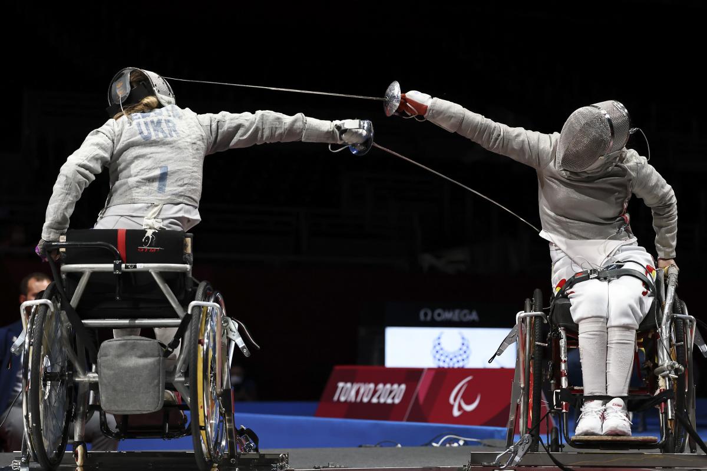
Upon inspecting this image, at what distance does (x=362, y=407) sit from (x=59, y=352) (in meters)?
5.62

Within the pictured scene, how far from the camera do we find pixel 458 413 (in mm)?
9055

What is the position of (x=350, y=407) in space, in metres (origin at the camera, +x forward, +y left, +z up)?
(10.31, 0.02, -1.03)

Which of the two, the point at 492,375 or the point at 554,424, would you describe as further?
the point at 492,375

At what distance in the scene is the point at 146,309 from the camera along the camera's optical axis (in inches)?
177

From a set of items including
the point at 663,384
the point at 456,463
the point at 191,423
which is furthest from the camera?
the point at 456,463

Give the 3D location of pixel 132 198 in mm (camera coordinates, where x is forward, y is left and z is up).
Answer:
(4836, 622, 104)

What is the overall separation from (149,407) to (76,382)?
1.15 ft

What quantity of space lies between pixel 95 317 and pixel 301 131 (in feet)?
3.45

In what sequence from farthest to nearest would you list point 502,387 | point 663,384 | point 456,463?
point 502,387
point 456,463
point 663,384

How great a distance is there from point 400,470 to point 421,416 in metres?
4.68

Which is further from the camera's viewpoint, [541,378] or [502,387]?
[502,387]

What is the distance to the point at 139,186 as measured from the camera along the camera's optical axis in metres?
4.84

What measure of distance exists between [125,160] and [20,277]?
8.11 metres

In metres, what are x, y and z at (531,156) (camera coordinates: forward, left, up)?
(5.33, -0.55, 0.24)

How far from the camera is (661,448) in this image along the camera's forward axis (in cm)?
494

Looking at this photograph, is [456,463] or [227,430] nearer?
[227,430]

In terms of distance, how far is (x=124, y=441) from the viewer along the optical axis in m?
8.21

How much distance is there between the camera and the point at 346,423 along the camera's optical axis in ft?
30.2

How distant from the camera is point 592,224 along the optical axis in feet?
17.5

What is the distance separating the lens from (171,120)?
5023 mm

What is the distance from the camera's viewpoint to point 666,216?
5.61 meters

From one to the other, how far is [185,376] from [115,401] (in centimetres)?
20
